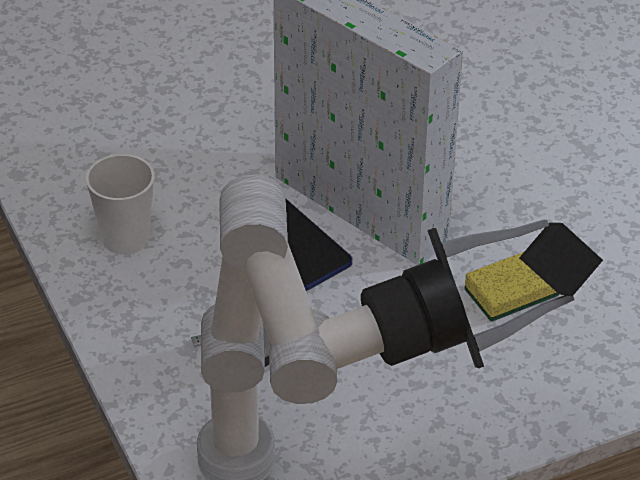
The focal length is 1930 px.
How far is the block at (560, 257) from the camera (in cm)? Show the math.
Physical size ~ 6.0 cm
Opposite edges: (537, 237), (585, 280)
Apparent size = sqrt((585 - 537)**2 + (280 - 237)**2) = 64 px
Depth = focal length * physical size / apparent size = 1930 * 6.0 / 64 = 180.9 cm
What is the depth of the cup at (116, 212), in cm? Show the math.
Physical size ~ 11.1 cm
Opposite edges: (113, 252), (122, 154)
Apparent size = sqrt((122 - 113)**2 + (252 - 154)**2) = 98 px
Depth = focal length * physical size / apparent size = 1930 * 11.1 / 98 = 218.6 cm
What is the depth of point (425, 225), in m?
2.113
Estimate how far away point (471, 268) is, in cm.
214.8
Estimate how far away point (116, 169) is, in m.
2.148
